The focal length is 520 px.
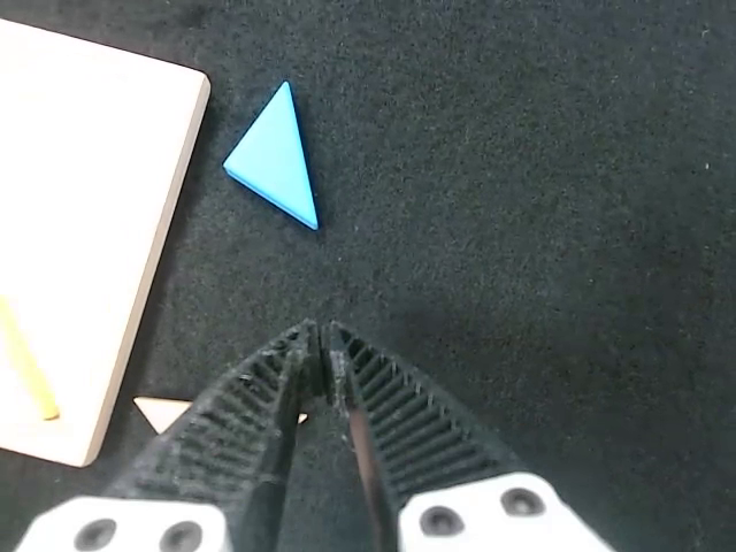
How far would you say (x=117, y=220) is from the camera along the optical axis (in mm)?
155

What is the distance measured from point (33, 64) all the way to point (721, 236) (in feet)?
0.74

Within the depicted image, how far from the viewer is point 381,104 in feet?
0.57

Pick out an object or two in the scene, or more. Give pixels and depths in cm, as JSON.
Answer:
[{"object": "blue triangle", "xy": [277, 161], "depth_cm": 15.9}, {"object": "tray", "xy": [105, 230], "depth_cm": 15.5}]

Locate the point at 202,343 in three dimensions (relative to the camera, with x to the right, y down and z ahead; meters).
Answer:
(-0.048, 0.022, 0.157)

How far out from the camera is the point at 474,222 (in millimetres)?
168

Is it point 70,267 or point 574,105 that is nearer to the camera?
point 70,267

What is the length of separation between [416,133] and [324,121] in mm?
30

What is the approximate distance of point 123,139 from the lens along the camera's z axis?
159mm

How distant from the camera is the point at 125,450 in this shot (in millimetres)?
151

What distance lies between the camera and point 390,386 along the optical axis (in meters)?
0.11

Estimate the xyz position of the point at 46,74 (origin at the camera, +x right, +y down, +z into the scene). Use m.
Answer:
(-0.097, -0.060, 0.161)

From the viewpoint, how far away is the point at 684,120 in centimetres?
17.9

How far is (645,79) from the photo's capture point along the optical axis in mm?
181

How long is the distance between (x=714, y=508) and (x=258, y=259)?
160 millimetres

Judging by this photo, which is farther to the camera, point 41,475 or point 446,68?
point 446,68

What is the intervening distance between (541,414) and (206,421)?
107 mm
